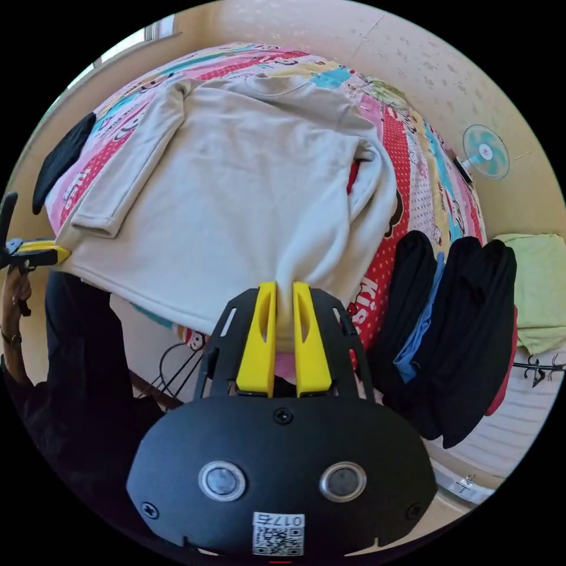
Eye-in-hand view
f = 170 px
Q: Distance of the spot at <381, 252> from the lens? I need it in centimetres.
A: Depth: 28.7cm.
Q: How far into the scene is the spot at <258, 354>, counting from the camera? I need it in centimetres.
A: I'd say 7.1cm.
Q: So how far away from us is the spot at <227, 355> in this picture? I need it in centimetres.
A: Somewhere near 6.9cm.
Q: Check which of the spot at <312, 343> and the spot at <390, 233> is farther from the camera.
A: Probably the spot at <390, 233>.
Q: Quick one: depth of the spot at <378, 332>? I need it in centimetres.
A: Approximately 27.0cm.
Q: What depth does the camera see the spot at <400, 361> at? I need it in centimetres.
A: The camera is 21.6cm from the spot at <400, 361>.
